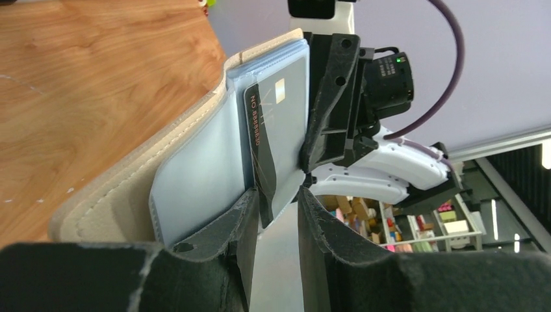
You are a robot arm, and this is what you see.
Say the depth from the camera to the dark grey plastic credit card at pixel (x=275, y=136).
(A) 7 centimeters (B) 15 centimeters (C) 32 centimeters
(B) 15 centimeters
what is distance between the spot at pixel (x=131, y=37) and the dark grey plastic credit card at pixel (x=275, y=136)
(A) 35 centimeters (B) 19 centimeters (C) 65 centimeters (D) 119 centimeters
(A) 35 centimeters
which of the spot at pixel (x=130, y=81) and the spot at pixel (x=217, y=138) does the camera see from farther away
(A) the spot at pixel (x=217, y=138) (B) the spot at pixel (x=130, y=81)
(B) the spot at pixel (x=130, y=81)
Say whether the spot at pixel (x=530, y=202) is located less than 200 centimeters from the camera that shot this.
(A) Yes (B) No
(B) No
